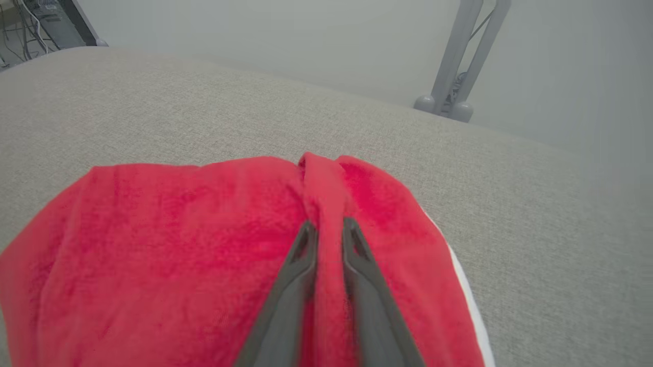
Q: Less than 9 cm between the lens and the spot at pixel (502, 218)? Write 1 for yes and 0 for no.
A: 0
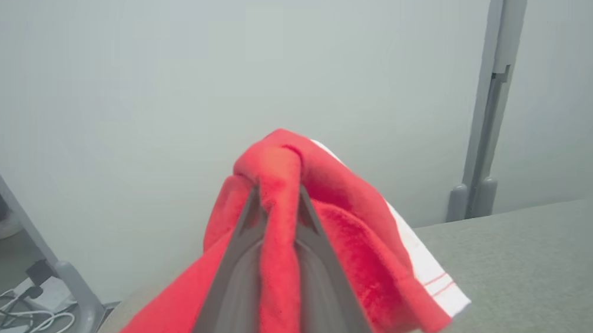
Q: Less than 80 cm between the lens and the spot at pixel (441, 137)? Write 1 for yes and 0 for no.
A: 1
